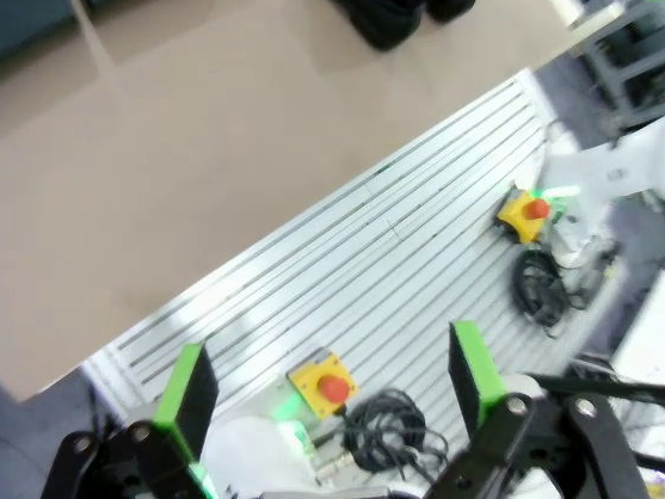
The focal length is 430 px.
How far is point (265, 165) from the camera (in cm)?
52.7
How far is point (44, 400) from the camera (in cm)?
111.4
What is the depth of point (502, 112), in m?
0.86
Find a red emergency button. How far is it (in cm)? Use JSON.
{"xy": [334, 388], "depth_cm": 55.9}
